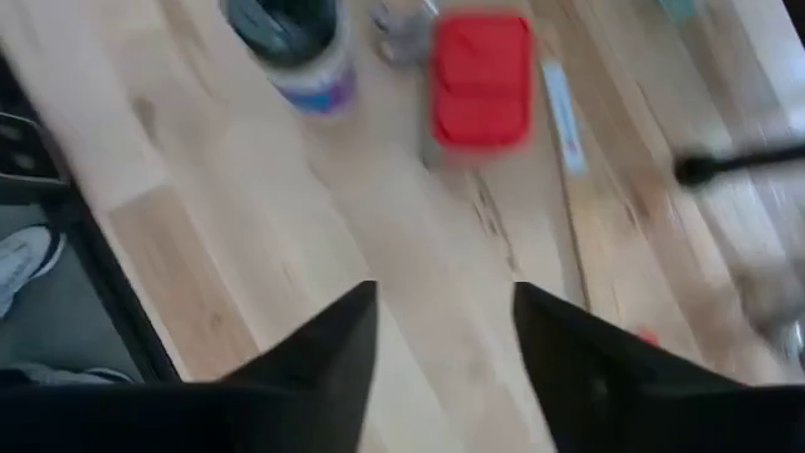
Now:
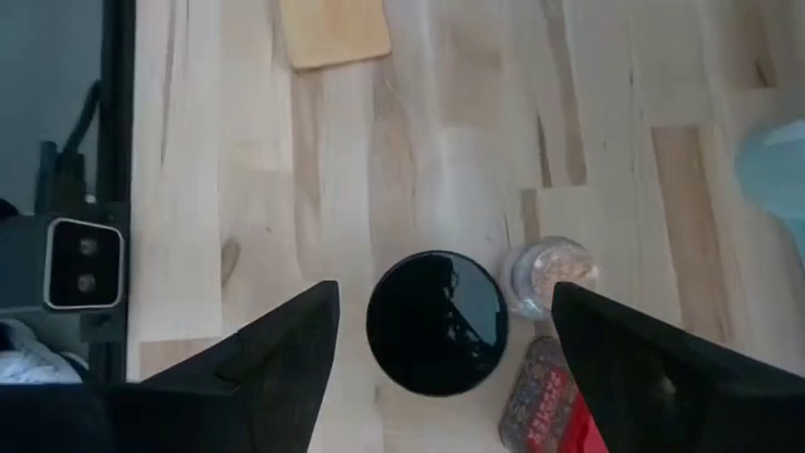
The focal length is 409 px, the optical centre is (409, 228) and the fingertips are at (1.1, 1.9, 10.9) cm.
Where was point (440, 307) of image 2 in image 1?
out of view
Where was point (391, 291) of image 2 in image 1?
out of view
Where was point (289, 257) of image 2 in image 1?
[201, 100]
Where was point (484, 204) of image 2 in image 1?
out of view
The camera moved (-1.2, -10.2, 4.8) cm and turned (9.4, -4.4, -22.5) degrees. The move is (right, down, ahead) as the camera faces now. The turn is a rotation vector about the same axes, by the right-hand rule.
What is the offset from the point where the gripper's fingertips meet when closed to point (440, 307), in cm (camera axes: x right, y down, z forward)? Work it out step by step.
Match in image 1: out of view, so can't triangulate
Estimated depth ≈ 12.4 cm
Right of the camera = (x - centre x) * depth / focal length = (440 - 409) * 12.4 / 409 = 0.9 cm
Down from the camera = (y - centre y) * depth / focal length = (307 - 228) * 12.4 / 409 = 2.4 cm
Offset = (right, down, depth) - fingertips = (0.9, 2.4, 12.4) - (1.1, 1.9, 10.9) = (-0.2, 0.5, 1.5) cm
Would closing now pinch that exact spot? maybe
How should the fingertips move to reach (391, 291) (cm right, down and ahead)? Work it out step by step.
Match in image 1: out of view, so can't triangulate
Estimated depth ≈ 12.4 cm
Right of the camera = (x - centre x) * depth / focal length = (391 - 409) * 12.4 / 409 = -0.5 cm
Down from the camera = (y - centre y) * depth / focal length = (291 - 228) * 12.4 / 409 = 1.9 cm
Offset = (right, down, depth) - fingertips = (-0.5, 1.9, 12.4) - (1.1, 1.9, 10.9) = (-1.6, 0.0, 1.5) cm
Would closing now pinch that exact spot? maybe
